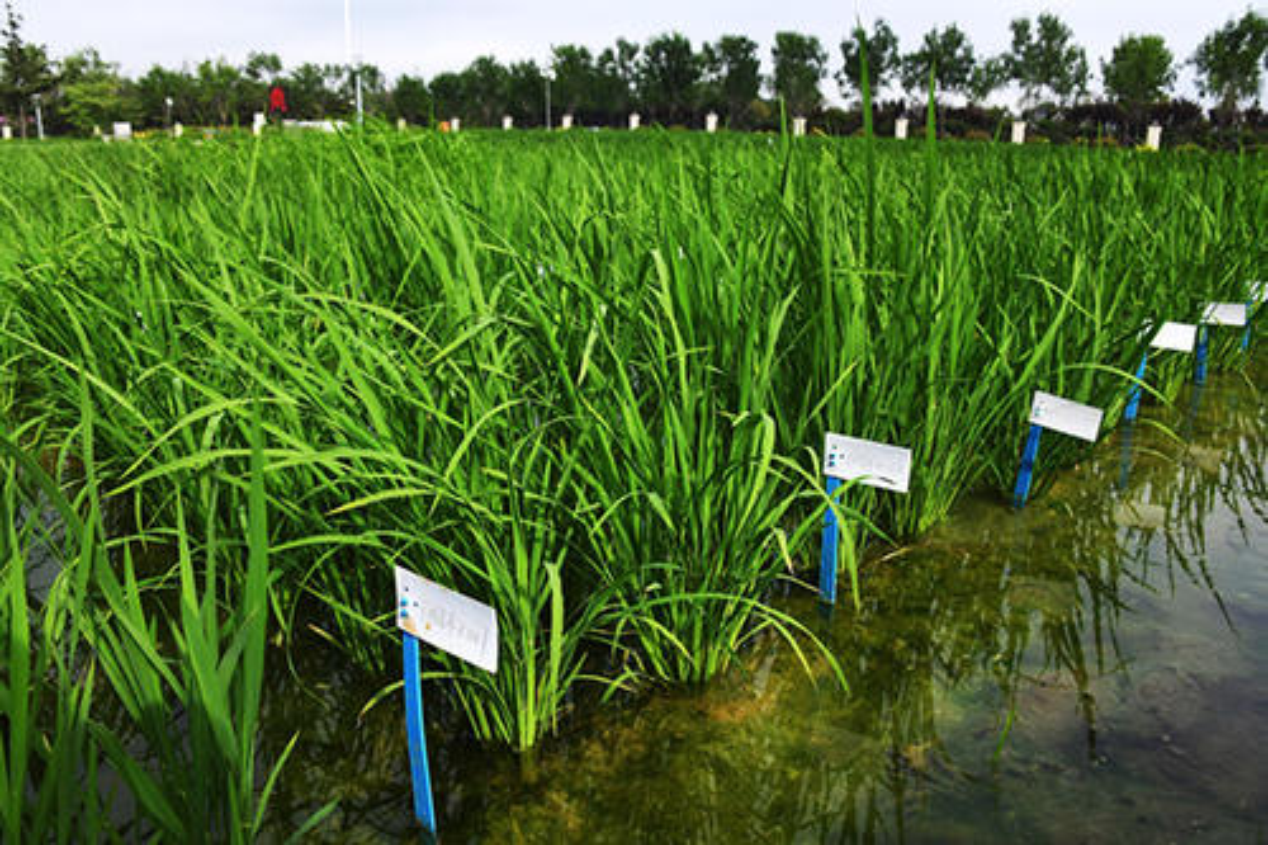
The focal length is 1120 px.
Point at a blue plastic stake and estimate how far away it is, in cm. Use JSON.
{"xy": [417, 739], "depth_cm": 114.4}
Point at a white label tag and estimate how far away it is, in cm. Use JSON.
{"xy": [447, 620], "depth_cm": 113.6}
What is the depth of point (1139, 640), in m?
1.565
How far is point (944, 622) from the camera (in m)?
1.613
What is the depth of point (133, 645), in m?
0.987
